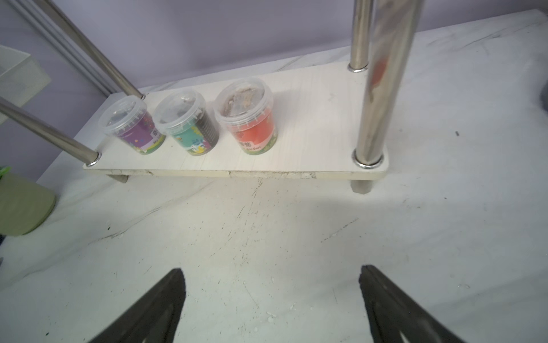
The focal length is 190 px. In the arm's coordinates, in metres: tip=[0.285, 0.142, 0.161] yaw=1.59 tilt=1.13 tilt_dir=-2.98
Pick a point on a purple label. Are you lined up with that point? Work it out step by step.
Purple label: at (141, 136)
Where the gripper would land, going straight down: (310, 302)
Offset right in the picture ≈ -0.224 m
Offset up in the picture ≈ 0.194 m
Picture right, in the arm's axes = (cos(yaw), sin(yaw)) = (cos(1.59), sin(1.59)) = (-0.019, 1.000)
Picture up, in the arm's axes = (-sin(yaw), cos(yaw)) = (-1.000, -0.019)
Move = offset right · picture right + offset up · picture up = -0.224 · (-0.019, 1.000) + 0.194 · (-1.000, -0.019) = (-0.190, -0.228) m
New position = tip + move = (0.285, 0.142) + (-0.190, -0.228) = (0.095, -0.086) m
Distance to move = √((-0.190)² + (-0.228)²) = 0.297 m
Lined up (within 0.02 m)? 0.297 ≥ 0.02, so no
